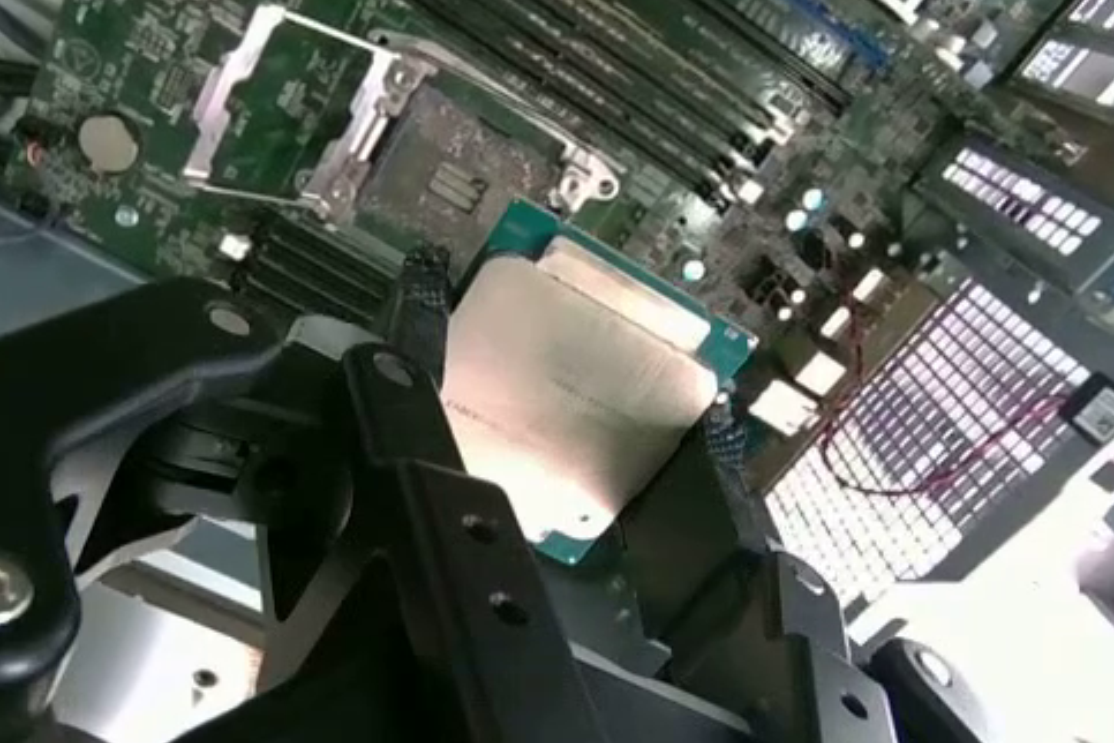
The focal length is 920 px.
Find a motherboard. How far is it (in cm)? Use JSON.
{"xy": [291, 93], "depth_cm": 31.7}
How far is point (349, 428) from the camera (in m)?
0.099
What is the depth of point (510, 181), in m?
0.332
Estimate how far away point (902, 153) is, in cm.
33.0
